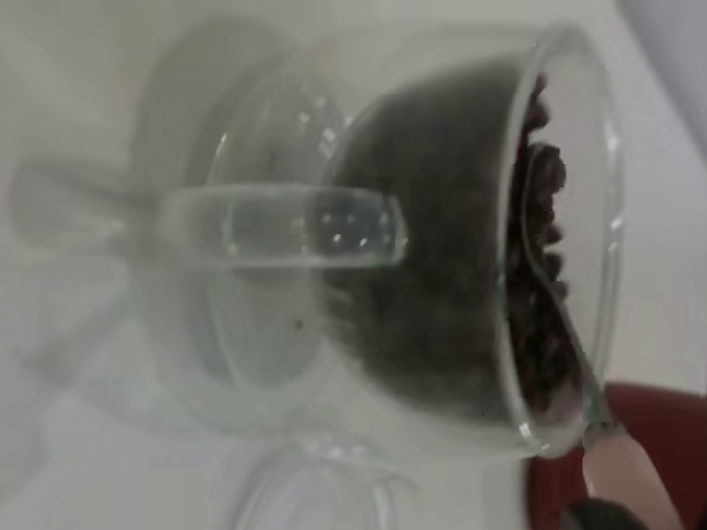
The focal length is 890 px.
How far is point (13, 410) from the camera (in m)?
0.172
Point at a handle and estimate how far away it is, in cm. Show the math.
Pixel: (69, 205)
Edge pixels: (10, 200), (406, 239)
Size in the image = √((406 - 10)² + (239 - 200)²) = 398 px
Real size ≈ 7.5 cm
Distance from the camera = focal length · real size / size in the image = 890 · 7.5 / 398 = 16.8 cm
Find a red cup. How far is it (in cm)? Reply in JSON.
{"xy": [700, 439], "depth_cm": 38.3}
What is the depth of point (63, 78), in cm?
17.8
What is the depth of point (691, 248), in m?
0.764
